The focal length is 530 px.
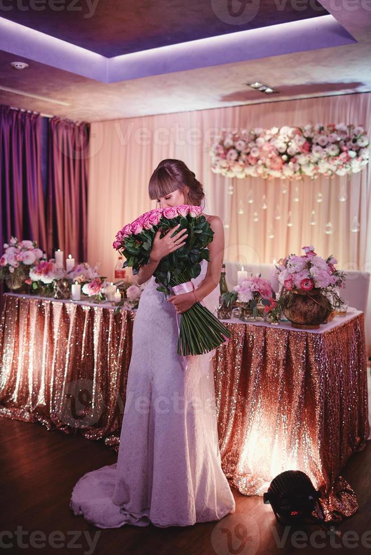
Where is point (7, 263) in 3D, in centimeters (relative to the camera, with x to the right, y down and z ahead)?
(-145, -11, 429)

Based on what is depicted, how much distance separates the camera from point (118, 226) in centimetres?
753

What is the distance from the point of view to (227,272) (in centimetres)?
513

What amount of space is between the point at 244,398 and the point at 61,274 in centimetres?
184

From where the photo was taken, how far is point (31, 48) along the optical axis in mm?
4422

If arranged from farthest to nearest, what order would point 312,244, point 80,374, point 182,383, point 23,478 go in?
point 312,244 → point 80,374 → point 23,478 → point 182,383

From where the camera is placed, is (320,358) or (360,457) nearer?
(320,358)

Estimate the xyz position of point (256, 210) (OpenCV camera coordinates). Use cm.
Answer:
(85, -80, 634)

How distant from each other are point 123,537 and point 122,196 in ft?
18.1

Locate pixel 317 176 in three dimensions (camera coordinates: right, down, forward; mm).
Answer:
(1458, -1115, 5828)

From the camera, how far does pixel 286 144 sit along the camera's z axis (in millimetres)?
5398

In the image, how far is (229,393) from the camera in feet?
10.4

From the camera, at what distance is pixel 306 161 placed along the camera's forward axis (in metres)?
5.29

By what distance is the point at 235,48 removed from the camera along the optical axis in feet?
14.4

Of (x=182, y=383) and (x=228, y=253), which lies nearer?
(x=182, y=383)

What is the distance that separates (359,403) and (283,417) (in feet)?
2.93

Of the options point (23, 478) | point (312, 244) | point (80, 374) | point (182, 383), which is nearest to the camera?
point (182, 383)

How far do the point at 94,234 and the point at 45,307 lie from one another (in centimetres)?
373

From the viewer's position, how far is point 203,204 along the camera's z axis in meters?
2.77

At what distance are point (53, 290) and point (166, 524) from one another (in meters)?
2.17

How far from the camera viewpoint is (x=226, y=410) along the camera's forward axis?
126 inches

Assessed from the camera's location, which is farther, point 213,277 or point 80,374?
point 80,374

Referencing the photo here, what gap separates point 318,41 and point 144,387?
9.71ft
